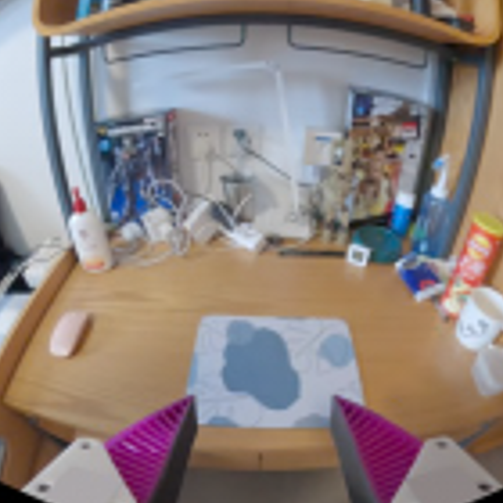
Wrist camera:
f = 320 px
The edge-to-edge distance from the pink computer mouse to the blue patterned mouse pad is 21.6 cm.
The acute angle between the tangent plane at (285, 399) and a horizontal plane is 1°.
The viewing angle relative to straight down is 55°.
